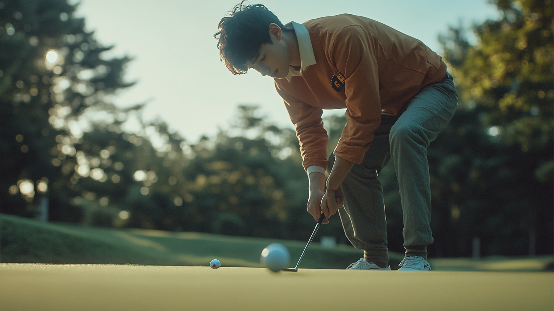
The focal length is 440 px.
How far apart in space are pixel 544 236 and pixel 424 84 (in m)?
26.5

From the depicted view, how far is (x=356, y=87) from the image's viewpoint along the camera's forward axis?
231 centimetres

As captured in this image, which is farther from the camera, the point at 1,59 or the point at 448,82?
the point at 1,59

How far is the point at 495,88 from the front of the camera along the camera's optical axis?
57.3 feet

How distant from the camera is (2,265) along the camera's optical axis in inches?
79.4

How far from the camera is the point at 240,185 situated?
93.0ft

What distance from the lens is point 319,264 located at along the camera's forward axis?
295 inches

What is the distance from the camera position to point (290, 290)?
114 centimetres

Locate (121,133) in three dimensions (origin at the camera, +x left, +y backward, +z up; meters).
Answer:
(7.51, -21.38, 1.04)

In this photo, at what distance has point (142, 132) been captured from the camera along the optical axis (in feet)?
87.4

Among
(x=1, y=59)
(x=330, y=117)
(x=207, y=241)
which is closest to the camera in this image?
(x=207, y=241)

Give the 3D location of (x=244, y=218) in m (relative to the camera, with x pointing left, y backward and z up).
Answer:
(1.99, -27.48, -3.90)

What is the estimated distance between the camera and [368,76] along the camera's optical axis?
90.1 inches

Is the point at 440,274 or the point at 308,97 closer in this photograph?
the point at 440,274

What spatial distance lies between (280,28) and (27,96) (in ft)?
63.2

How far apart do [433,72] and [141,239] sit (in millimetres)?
7885

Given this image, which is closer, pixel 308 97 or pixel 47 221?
pixel 308 97

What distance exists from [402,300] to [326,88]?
6.16 ft

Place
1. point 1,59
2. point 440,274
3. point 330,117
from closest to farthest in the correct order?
point 440,274
point 1,59
point 330,117

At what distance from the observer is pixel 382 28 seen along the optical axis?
2.55m

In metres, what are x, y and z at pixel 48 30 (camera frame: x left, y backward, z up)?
(9.41, -18.27, 5.15)

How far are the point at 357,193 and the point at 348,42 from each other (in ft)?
3.25

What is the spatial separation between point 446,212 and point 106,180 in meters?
18.4
